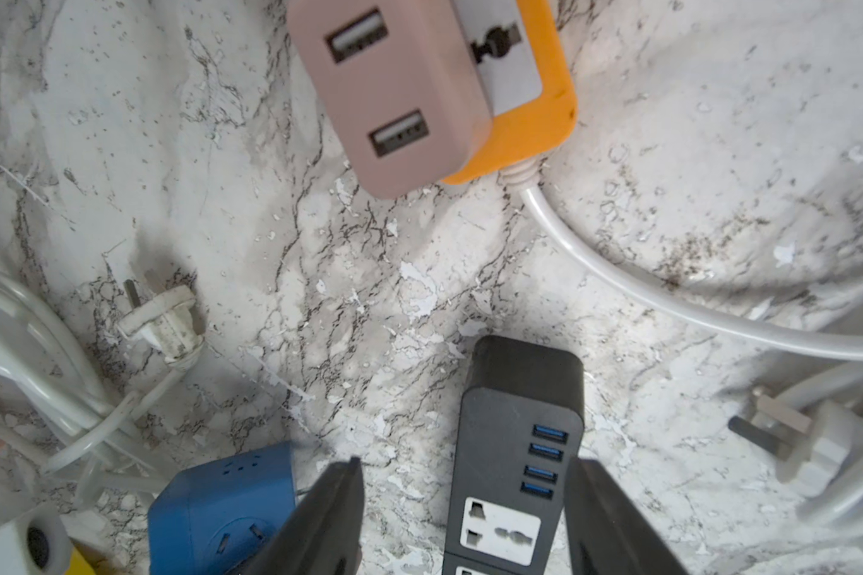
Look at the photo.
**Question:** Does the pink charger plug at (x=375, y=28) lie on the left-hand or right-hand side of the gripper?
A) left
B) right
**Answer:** A) left

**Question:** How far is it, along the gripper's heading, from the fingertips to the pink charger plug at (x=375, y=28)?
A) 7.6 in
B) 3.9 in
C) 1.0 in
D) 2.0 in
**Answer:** C) 1.0 in

